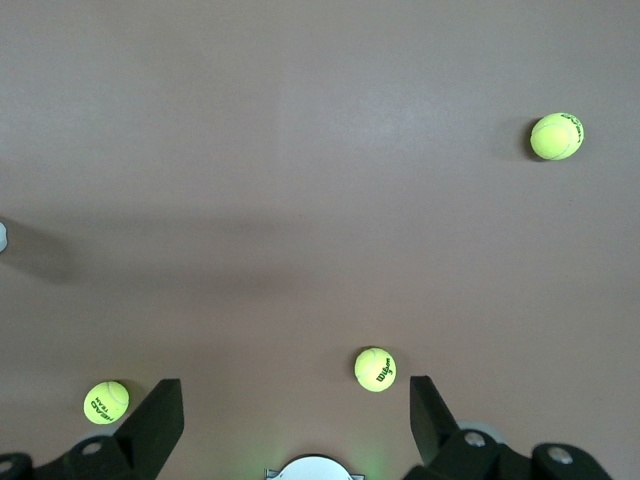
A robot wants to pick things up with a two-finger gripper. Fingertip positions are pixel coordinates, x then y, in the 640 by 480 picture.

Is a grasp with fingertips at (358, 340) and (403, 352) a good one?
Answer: No

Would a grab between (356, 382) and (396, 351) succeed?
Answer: Yes

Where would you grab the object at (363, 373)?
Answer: [[349, 371], [399, 360]]

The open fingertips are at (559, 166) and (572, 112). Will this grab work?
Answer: Yes

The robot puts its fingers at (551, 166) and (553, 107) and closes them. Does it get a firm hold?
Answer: Yes

